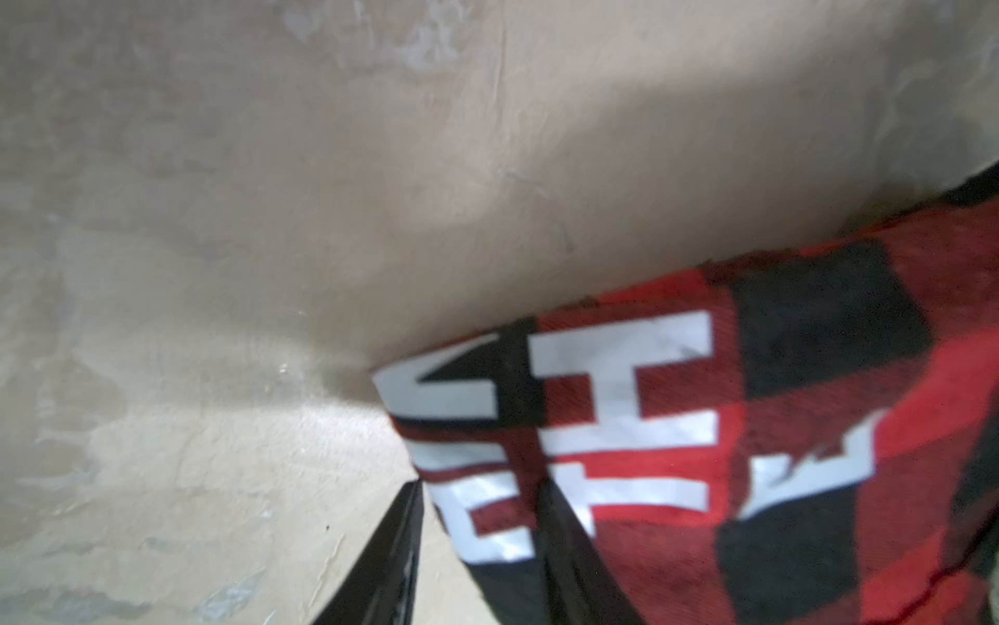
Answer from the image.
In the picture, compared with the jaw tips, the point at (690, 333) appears higher.
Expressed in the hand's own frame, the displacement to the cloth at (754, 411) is 0.08m to the right, 0.02m up and 0.01m forward.
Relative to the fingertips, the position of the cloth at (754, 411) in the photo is higher.
